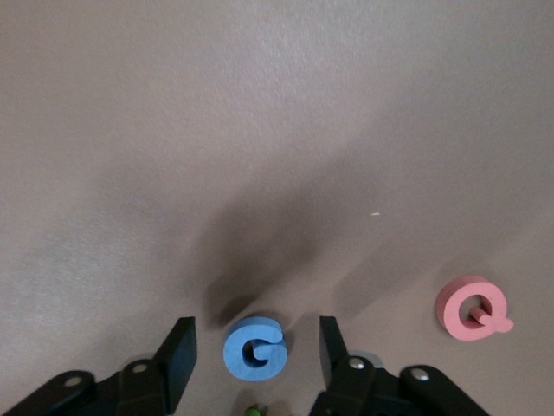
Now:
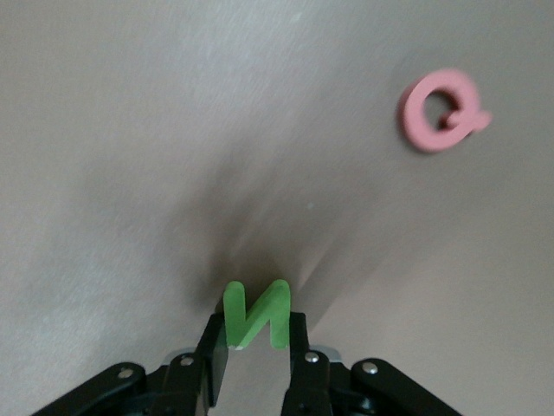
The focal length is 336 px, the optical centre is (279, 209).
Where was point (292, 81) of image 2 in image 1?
[358, 261]
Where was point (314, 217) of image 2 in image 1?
hidden
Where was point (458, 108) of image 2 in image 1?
[487, 312]
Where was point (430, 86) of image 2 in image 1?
[469, 292]
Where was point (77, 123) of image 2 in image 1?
[178, 257]
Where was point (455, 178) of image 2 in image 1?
[471, 360]
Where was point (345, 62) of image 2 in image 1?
[405, 256]
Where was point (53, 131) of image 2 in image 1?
[156, 259]
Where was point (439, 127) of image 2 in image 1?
[467, 319]
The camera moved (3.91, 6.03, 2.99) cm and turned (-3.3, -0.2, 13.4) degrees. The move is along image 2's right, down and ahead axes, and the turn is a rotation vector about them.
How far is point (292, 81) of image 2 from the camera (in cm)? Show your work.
Same point in image 1: (358, 261)
Lens distortion: small
With the camera's turn undone = (358, 261) rotated by (3.3, 0.2, -13.4) degrees = (366, 222)
Parallax in y = 222 − 81 = 141 px
Pixels from centre = 222 − 209 = 13 px
Depth = (focal length × move down − pixels from centre × move ahead) ÷ parallax = (336 × 6.03 − 13 × 2.99) ÷ 141 = (2026.08 − 38.87) ÷ 141 = 1987.21 ÷ 141 = 14.1 cm
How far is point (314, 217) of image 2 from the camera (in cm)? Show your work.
Same point in image 1: hidden, so can't triangulate
Estimated depth ≈ 15.5 cm
